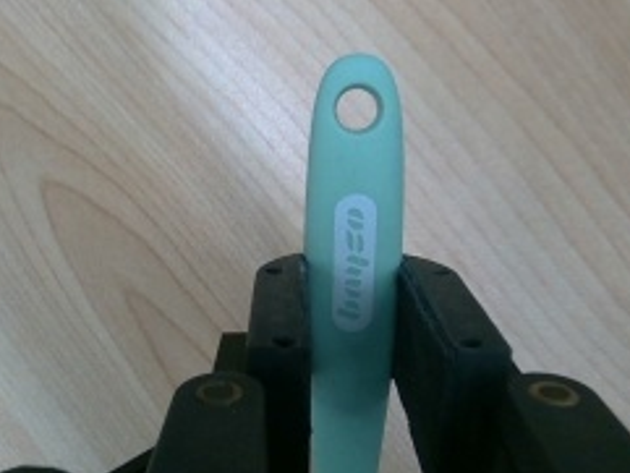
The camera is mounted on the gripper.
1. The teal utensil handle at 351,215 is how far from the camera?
Looks like 9.3 cm.
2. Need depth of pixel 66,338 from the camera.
Approximately 15.4 cm.
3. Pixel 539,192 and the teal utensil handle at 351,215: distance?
Close to 9.6 cm.
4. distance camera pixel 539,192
16.7 cm.
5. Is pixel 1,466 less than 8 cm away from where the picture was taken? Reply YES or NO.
NO.
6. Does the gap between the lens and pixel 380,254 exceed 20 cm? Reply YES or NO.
NO.
